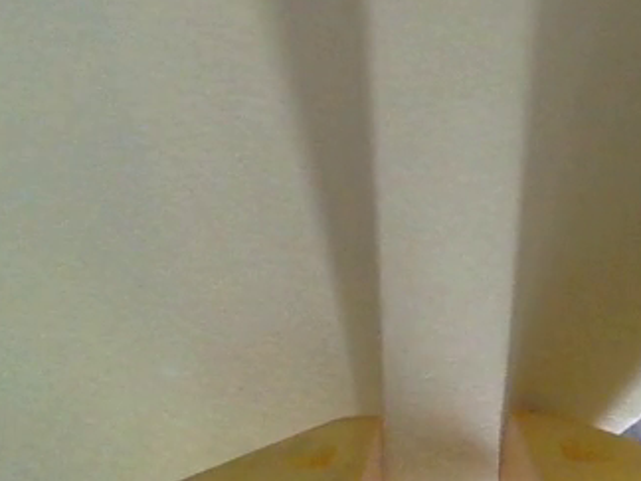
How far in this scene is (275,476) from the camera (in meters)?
0.079

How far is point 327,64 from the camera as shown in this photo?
8.3 cm

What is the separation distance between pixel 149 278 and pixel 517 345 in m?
0.046

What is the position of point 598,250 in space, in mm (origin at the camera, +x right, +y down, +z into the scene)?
(30, 1, 80)

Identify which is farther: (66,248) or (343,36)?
(66,248)

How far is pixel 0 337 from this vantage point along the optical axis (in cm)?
11.4

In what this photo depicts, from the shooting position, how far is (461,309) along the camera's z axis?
3.49 inches

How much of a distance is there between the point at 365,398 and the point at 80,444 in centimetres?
4.4

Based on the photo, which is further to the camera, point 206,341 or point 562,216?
point 206,341

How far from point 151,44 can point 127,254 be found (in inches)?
1.06

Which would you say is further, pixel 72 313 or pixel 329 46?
pixel 72 313

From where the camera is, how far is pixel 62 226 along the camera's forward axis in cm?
10.3

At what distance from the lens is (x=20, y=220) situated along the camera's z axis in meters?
0.105

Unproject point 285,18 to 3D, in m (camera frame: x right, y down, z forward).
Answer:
(-0.004, -0.024, 0.083)

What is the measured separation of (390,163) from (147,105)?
0.030 meters

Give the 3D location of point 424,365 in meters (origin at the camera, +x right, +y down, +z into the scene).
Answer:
(0.012, 0.015, 0.093)

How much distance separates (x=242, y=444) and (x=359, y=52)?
0.054 meters

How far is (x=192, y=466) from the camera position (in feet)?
0.365

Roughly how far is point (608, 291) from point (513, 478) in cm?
2.4

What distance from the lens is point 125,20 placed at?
0.295 ft

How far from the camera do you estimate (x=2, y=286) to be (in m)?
0.110
